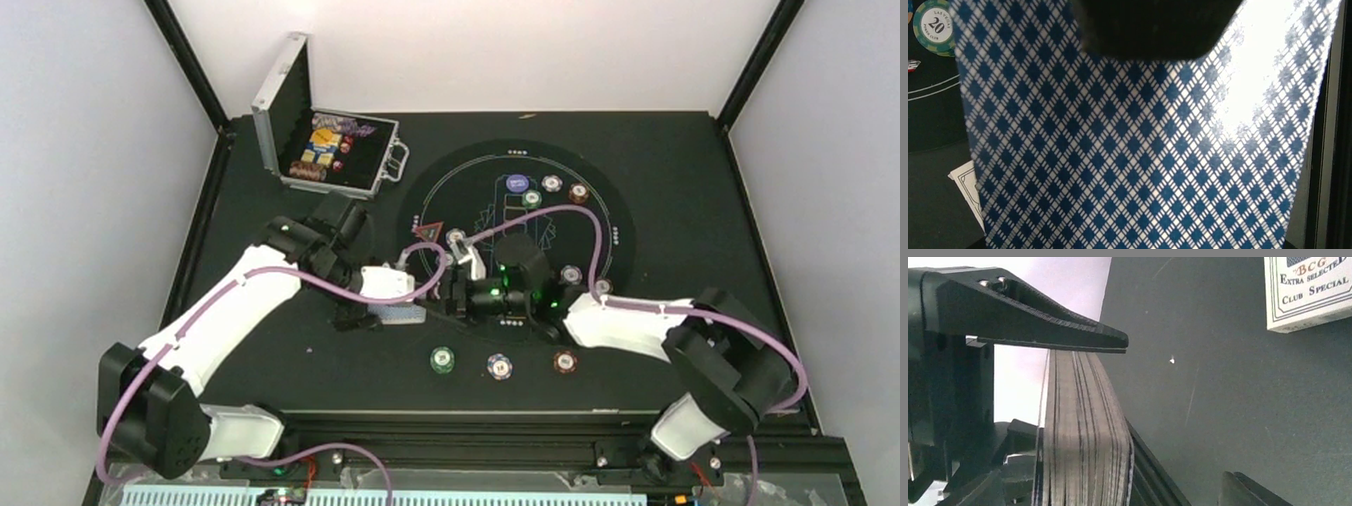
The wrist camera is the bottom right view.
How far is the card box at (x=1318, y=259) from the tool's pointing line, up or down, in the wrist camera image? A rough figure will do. up 0.06 m
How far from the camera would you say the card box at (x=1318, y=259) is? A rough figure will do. about 0.17 m
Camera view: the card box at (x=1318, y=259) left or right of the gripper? right
